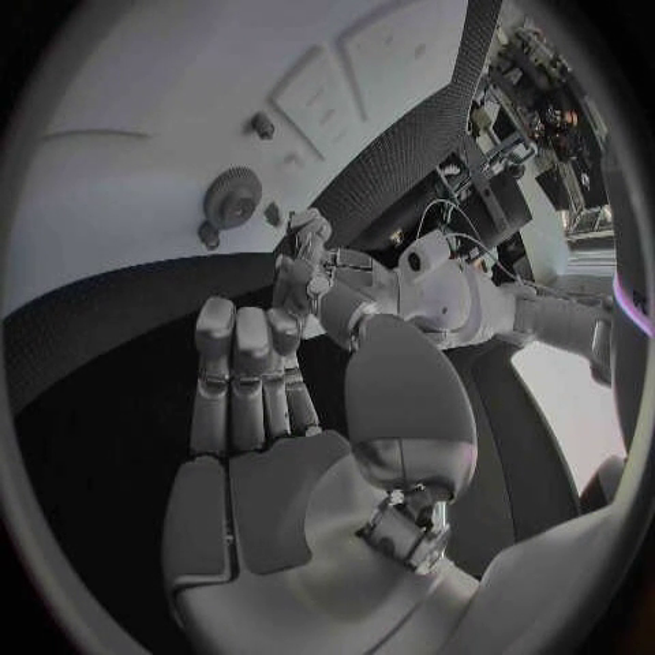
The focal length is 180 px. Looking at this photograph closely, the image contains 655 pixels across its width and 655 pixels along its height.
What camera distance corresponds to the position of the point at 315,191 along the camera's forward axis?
252 millimetres

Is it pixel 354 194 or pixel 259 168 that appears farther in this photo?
pixel 354 194

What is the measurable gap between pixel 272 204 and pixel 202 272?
0.125 meters

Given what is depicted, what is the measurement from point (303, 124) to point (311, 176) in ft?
0.288

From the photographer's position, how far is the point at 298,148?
0.156m

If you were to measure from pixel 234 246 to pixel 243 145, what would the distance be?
133 millimetres

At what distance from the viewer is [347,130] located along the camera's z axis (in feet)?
0.540

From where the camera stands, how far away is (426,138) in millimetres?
265

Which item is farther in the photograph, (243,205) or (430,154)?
(430,154)

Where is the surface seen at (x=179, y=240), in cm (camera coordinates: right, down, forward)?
(-14.7, -7.1, 14.7)

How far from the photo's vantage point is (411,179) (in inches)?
17.34

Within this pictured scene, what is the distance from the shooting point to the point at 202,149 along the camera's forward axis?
9.4cm

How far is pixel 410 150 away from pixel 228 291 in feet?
1.434

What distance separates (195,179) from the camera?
111 millimetres

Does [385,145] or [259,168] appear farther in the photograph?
[385,145]

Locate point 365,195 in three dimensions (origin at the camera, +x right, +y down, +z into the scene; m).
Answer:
(0.099, -0.242, 0.377)

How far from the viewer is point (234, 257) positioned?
0.257m

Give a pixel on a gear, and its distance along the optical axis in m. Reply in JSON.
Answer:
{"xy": [234, 195], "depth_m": 0.140}
